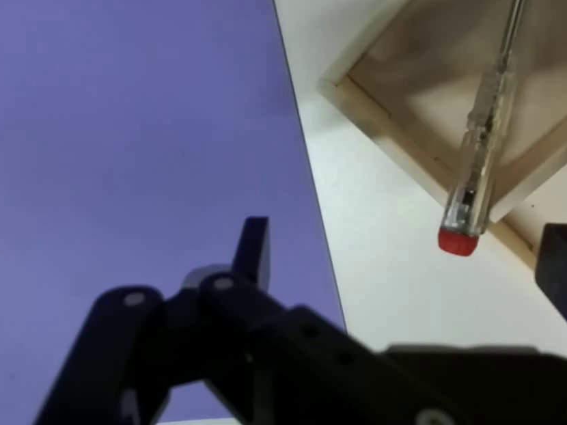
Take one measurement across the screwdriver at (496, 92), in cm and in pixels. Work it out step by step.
True size ≈ 1.5 cm
Opposite edges: (478, 88), (514, 97)
Size in the image = √((514 - 478)² + (97 - 88)²) = 37 px
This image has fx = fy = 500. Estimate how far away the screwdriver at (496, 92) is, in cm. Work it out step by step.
Depth = focal length · true size / size in the image = 500 · 1.5 / 37 = 20.3 cm
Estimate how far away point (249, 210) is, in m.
0.253
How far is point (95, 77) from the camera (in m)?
0.243
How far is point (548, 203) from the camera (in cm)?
22.4
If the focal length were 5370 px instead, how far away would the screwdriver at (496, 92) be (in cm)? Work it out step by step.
Depth = focal length · true size / size in the image = 5370 · 1.5 / 37 = 217.7 cm
